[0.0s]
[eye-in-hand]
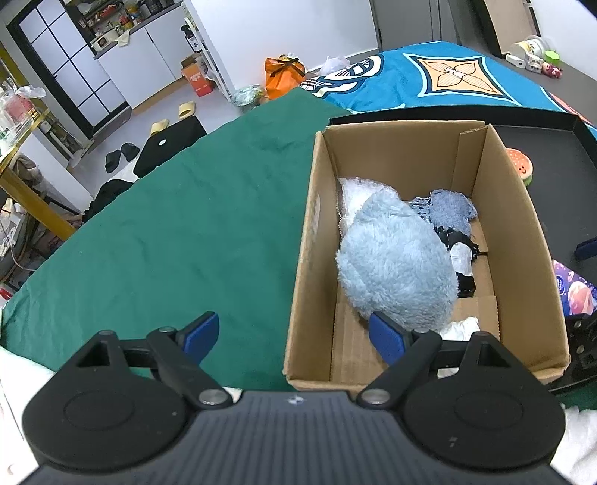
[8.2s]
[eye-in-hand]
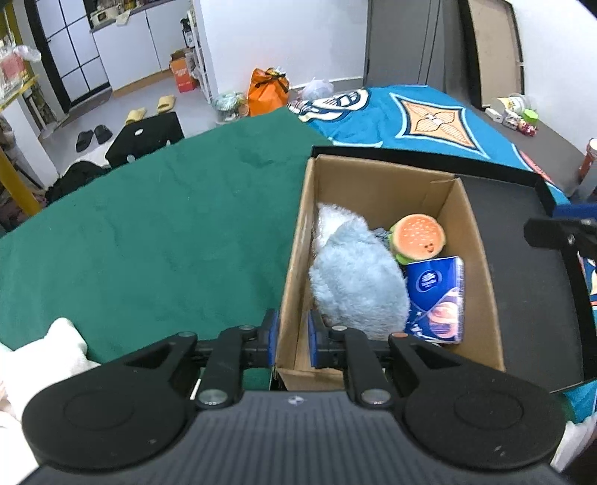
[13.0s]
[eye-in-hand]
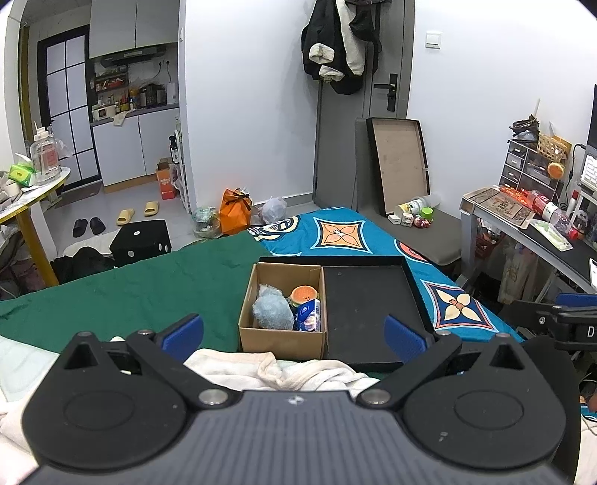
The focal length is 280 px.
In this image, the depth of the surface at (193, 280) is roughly 718 mm.
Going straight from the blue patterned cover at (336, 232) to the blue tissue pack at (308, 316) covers 449 mm.
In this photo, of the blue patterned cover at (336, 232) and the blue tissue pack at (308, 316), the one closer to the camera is the blue tissue pack.
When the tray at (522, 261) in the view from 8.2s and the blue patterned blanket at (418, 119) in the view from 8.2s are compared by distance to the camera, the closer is the tray.
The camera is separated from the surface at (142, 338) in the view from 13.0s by 82 mm.
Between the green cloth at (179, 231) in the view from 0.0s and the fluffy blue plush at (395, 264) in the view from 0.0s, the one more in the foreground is the fluffy blue plush.
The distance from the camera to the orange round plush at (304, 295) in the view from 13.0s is 589 mm.
